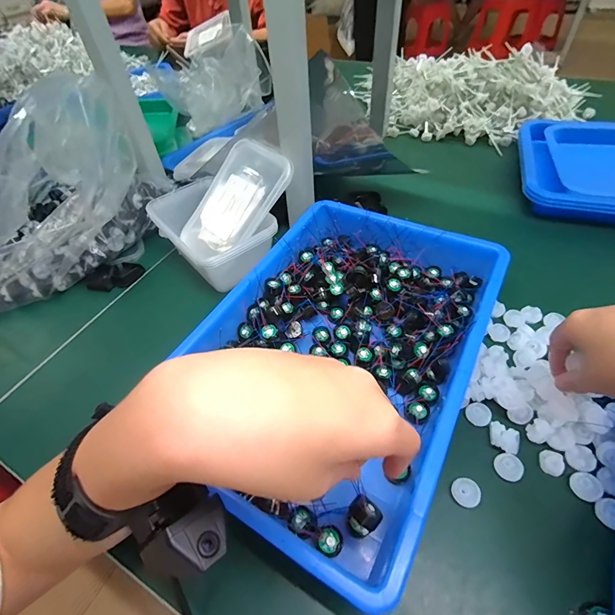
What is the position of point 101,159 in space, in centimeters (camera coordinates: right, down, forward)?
(-30.0, -21.5, 51.0)

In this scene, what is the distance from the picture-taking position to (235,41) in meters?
0.696

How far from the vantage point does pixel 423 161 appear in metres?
0.654

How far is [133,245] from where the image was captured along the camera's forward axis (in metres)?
0.537

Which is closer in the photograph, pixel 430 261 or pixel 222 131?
pixel 430 261

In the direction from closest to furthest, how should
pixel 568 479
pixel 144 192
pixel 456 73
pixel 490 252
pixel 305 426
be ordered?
pixel 305 426 < pixel 568 479 < pixel 490 252 < pixel 144 192 < pixel 456 73

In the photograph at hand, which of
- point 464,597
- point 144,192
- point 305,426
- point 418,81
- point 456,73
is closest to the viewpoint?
point 305,426

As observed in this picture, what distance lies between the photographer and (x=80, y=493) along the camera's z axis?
0.574 ft

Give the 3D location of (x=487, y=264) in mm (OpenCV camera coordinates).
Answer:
(203, -48, 408)

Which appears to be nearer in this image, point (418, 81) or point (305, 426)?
point (305, 426)

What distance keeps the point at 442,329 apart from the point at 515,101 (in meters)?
0.585

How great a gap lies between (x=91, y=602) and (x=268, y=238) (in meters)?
1.029

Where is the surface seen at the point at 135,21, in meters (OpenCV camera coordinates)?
(-0.760, -1.261, 1.558)

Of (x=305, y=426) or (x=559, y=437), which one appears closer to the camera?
(x=305, y=426)

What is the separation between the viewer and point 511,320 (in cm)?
40.3

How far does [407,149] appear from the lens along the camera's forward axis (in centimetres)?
70.0

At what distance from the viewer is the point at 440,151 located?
0.684 m

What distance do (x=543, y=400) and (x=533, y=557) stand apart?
126 millimetres

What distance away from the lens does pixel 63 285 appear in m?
0.485

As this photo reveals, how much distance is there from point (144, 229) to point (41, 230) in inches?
5.10

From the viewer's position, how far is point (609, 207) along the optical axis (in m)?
0.490

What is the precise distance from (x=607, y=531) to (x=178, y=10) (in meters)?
1.741

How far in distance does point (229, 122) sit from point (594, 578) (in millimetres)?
853
